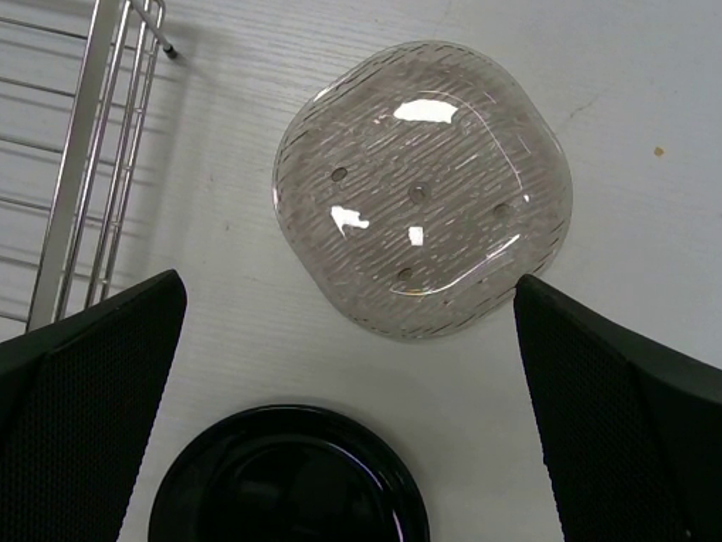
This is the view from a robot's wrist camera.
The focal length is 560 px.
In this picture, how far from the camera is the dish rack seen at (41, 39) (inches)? About 12.2 in.
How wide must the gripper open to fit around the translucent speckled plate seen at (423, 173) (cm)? Maybe 15.4 cm.
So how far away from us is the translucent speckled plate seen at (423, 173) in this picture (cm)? Roughly 30.6 cm from the viewpoint.
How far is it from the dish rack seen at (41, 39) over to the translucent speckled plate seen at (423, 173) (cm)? I get 22.8 cm.
